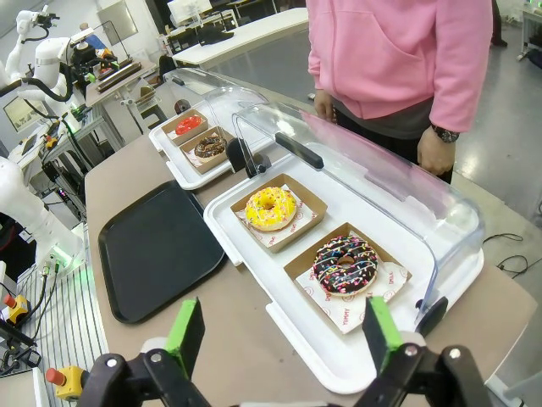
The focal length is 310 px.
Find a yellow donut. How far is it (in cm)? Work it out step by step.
Position in the image: (272, 207)
Endpoints: (246, 209), (295, 209)
Size in the image = 295 − 246 = 49 px
Real size ≈ 9.2 cm
Distance from the camera = focal length × real size ÷ size in the image = 310 × 9.2 ÷ 49 = 58.2 cm
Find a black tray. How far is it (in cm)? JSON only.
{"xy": [158, 248], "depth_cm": 61.0}
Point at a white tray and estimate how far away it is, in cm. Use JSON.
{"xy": [337, 358], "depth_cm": 36.2}
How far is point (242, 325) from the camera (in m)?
0.442
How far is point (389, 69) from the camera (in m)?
0.517
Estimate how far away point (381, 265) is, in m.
0.424
